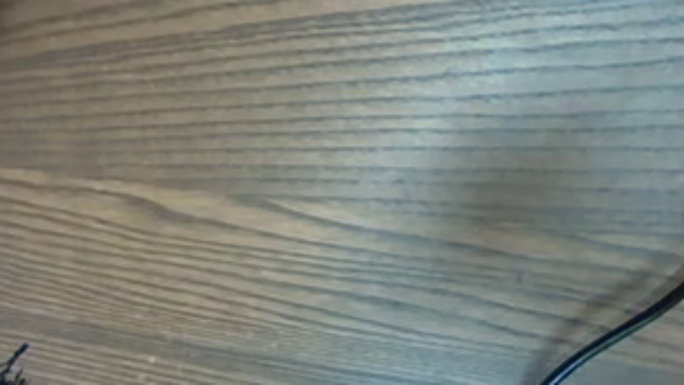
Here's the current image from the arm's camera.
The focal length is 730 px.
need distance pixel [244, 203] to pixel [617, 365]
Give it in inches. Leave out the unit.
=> 7.0
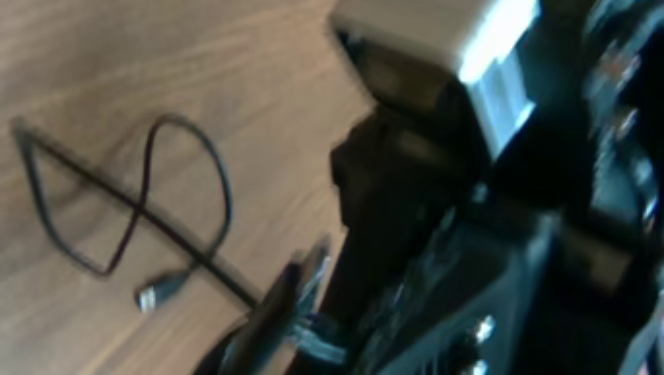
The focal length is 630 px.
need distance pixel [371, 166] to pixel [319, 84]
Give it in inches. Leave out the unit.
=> 16.0
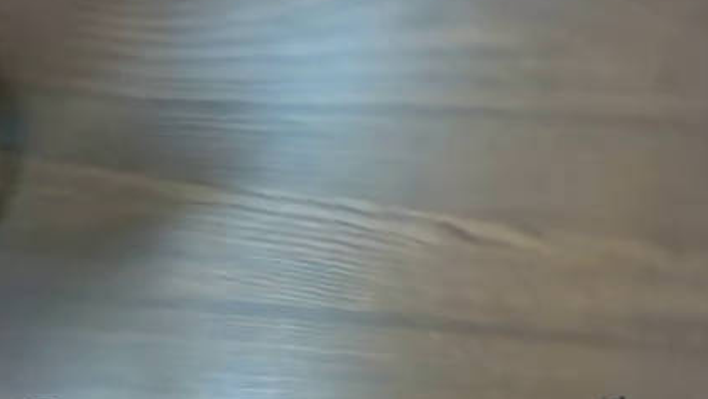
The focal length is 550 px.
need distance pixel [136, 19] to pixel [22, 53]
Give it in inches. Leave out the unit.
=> 2.3
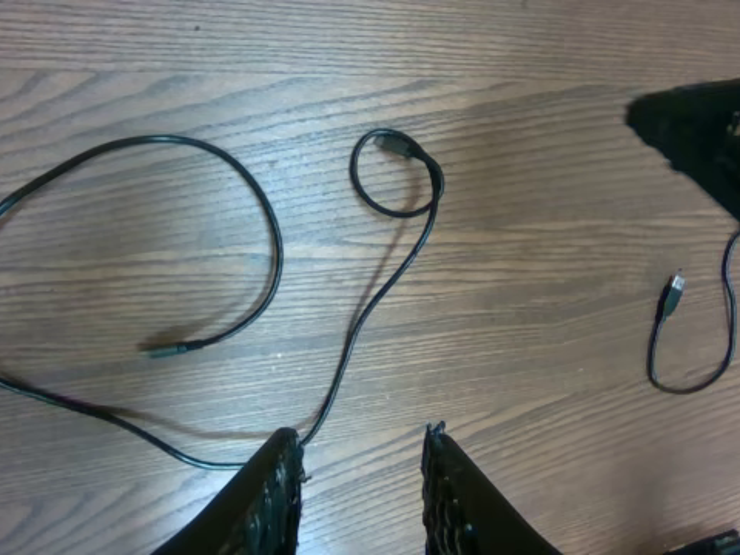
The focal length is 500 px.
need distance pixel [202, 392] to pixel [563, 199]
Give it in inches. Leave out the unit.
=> 13.5
